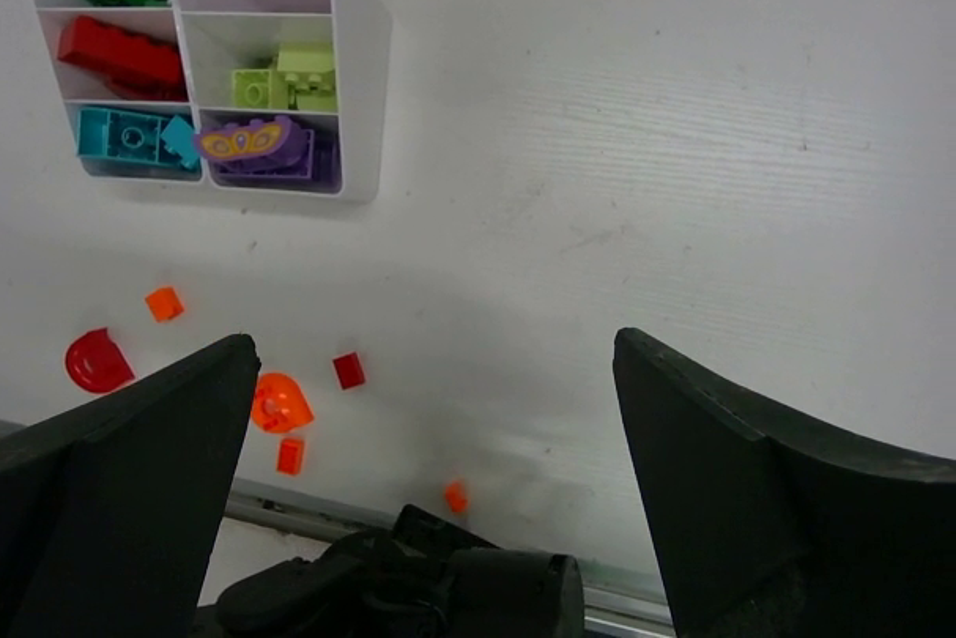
Q1. Robot, is the small orange brick at (163, 300) under 70 cm from your finger tips?
A1. Yes

